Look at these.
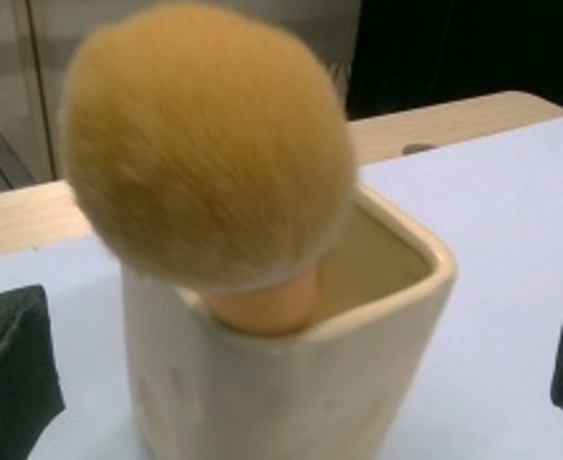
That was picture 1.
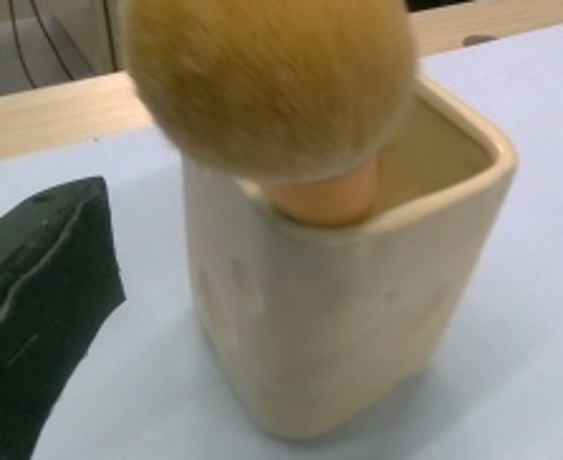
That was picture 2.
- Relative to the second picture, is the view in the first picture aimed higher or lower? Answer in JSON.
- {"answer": "higher"}
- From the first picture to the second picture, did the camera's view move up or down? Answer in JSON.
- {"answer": "down"}
